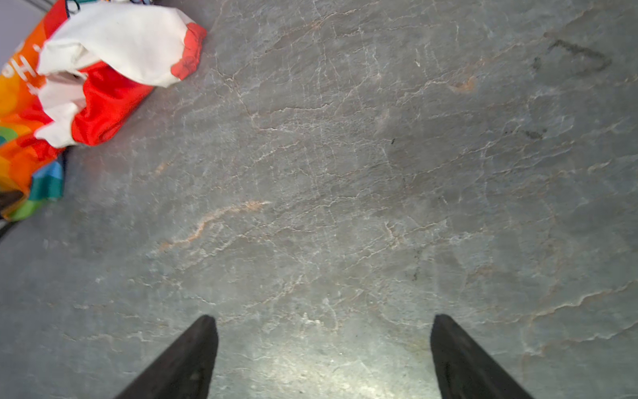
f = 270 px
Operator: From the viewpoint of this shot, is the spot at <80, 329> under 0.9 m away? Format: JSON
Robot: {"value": true}
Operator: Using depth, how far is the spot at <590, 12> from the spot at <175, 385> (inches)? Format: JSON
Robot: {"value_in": 13.4}
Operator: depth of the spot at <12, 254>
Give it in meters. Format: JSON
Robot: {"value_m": 0.495}
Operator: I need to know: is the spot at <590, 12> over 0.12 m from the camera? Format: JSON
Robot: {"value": true}
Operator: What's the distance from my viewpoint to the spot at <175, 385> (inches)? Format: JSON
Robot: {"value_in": 2.9}
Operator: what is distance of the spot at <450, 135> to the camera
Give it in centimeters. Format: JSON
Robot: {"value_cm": 23.1}
